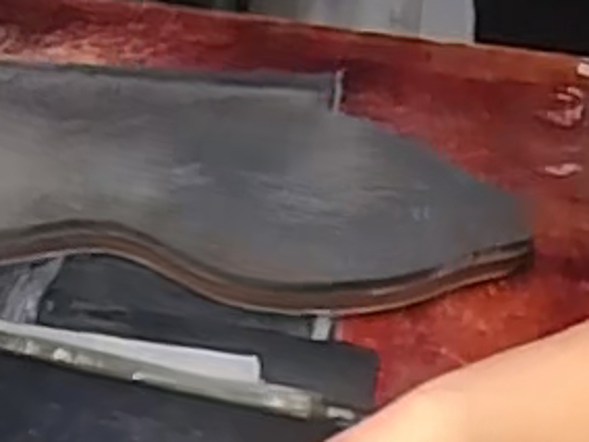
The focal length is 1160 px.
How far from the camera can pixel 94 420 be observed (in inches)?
16.24

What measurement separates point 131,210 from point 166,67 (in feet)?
0.456

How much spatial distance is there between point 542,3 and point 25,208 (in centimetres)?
86.4

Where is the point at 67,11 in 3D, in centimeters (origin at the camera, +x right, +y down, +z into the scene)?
(-13.0, -12.0, 65.3)

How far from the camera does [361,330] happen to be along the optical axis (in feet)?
1.657

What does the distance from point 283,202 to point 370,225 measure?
0.131 feet

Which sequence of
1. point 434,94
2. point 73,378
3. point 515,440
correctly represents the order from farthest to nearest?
point 434,94 > point 73,378 > point 515,440

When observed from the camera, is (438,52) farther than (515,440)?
Yes

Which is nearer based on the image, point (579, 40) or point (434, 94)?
point (434, 94)

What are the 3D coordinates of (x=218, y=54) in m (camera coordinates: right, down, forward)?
(-0.041, -0.090, 0.629)

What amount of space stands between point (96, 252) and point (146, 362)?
0.093 metres

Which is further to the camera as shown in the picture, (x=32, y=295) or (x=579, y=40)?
(x=579, y=40)

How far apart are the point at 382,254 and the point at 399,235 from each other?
0.014 m

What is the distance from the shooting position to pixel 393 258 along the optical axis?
495 millimetres

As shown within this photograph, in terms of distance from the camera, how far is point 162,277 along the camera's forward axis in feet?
1.658

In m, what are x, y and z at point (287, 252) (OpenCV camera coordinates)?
(-0.003, 0.013, 0.495)

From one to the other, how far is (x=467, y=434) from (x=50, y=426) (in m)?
0.161

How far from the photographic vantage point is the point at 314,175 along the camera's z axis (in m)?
0.527

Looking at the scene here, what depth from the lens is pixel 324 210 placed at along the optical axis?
20.17 inches

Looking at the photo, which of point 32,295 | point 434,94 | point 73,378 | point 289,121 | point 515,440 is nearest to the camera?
point 515,440

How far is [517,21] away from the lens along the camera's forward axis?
4.084 ft

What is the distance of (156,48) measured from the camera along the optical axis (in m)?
0.633

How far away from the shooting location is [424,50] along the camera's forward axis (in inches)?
25.32
